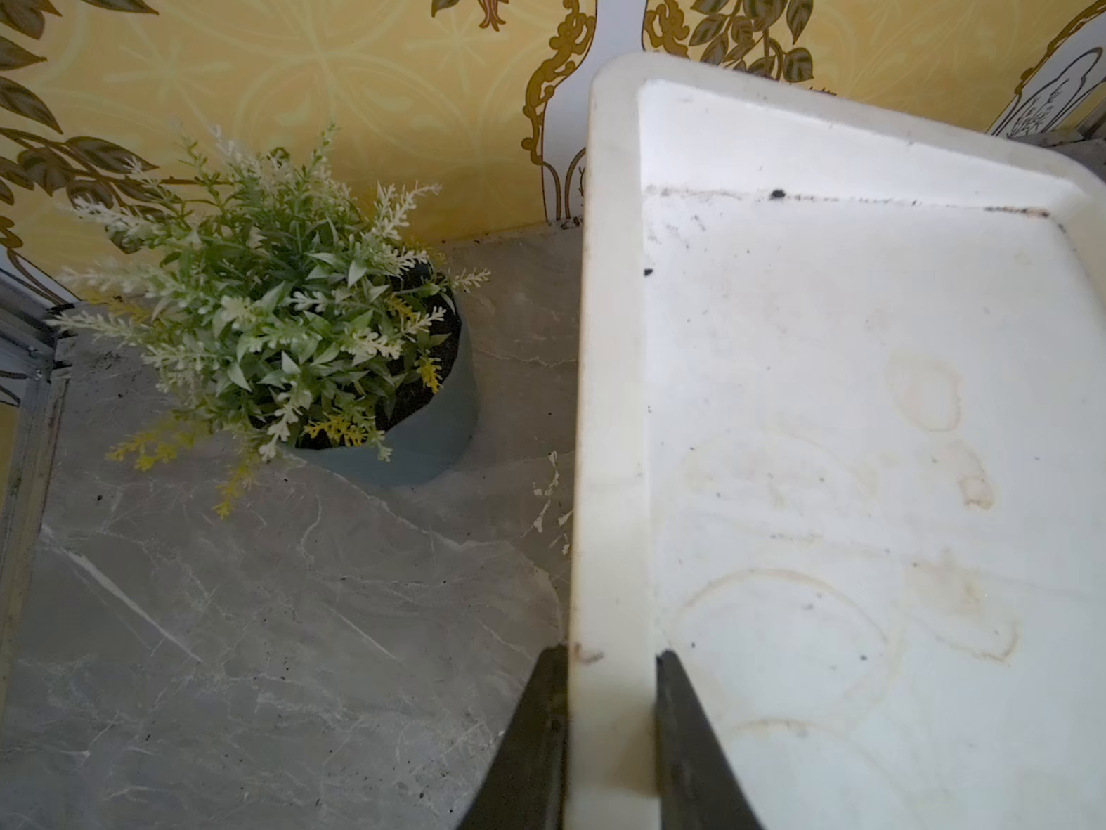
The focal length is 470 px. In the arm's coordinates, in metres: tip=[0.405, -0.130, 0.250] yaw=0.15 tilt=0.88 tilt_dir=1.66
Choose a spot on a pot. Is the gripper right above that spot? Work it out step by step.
Pot: at (425, 432)
Going straight down, the gripper lands at: (602, 677)
Gap right in the picture ≈ -0.093 m
Gap up in the picture ≈ 0.110 m
Picture right, in the arm's axes = (cos(yaw), sin(yaw)) = (cos(0.15), sin(0.15)) = (0.989, 0.149)
Picture up, in the arm's axes = (-sin(yaw), cos(yaw)) = (-0.149, 0.989)
Move = gap right * picture right + gap up * picture up = -0.093 * (0.989, 0.149) + 0.110 * (-0.149, 0.989) = (-0.108, 0.095) m
Target = tip + move = (0.405, -0.130) + (-0.108, 0.095) = (0.297, -0.035) m
Length of the move = sqrt((-0.108)^2 + 0.095^2) = 0.144 m
Lined up (within 0.02 m)? 0.144 >= 0.02, so no
